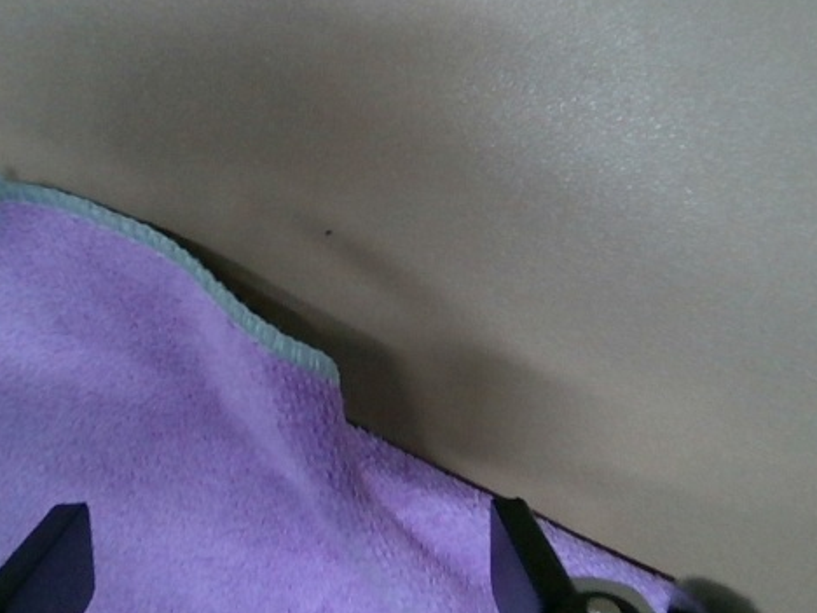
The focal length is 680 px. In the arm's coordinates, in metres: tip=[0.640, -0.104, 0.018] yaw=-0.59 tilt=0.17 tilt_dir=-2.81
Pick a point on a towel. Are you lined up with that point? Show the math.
Towel: pixel (177, 488)
Where the gripper would land: (298, 485)
Error right in the picture: about -0.034 m
Error up in the picture: about -0.005 m
Picture right, in the arm's axes = (cos(yaw), sin(yaw)) = (cos(-0.59), sin(-0.59)) = (0.831, -0.556)
Picture up, in the arm's axes = (-sin(yaw), cos(yaw)) = (0.556, 0.831)
Move = error right * picture right + error up * picture up = -0.034 * (0.831, -0.556) + (-0.005) * (0.556, 0.831) = (-0.031, 0.015) m
New position = tip + move = (0.640, -0.104) + (-0.031, 0.015) = (0.609, -0.089) m
Distance to move = sqrt((-0.031)^2 + 0.015^2) = 0.034 m
Lined up (within 0.02 m)? 0.034 >= 0.02, so no
